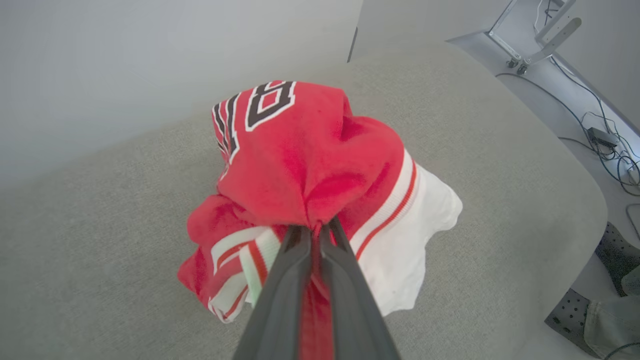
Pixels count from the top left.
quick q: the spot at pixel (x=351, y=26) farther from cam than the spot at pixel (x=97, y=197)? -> yes
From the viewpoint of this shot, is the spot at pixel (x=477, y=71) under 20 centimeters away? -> no
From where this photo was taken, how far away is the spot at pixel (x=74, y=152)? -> around 43.0 centimeters
